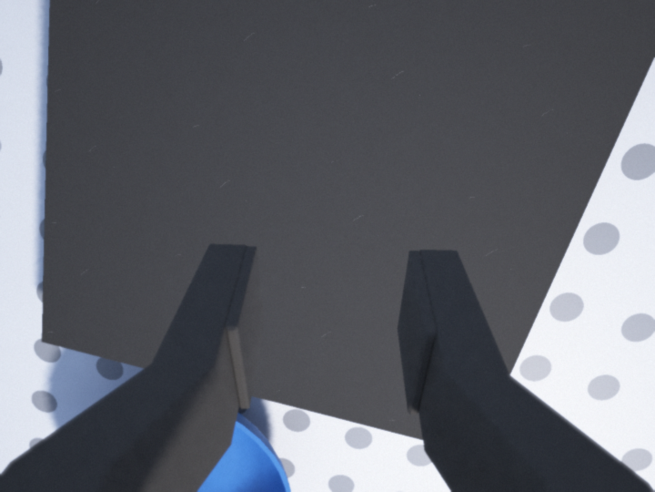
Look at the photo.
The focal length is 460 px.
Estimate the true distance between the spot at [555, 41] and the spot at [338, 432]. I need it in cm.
~23.8 centimeters
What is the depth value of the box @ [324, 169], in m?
That's 0.207 meters.
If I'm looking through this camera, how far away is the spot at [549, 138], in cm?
The depth is 19.4 centimeters.
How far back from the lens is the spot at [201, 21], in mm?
Its depth is about 191 millimeters.
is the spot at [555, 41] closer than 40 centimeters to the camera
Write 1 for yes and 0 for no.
1
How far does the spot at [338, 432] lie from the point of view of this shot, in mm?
Looks like 288 millimeters.
